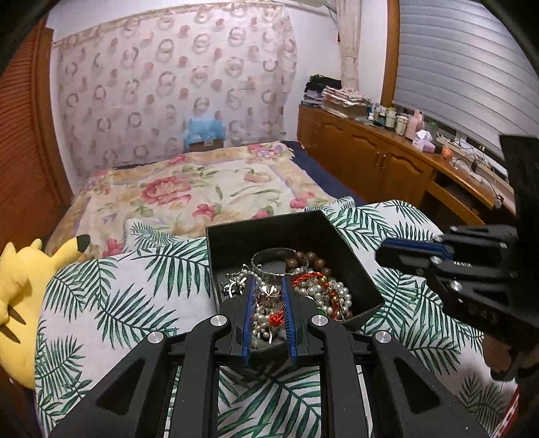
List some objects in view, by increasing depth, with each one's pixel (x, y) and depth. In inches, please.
- black box: [230, 246], 8.4 in
- silver bangle: [263, 256], 9.2 in
- floral bedspread: [182, 195], 34.1 in
- pink bottle: [415, 123], 40.5 in
- wooden cabinet: [405, 177], 41.9 in
- folded cloth stack: [345, 102], 52.0 in

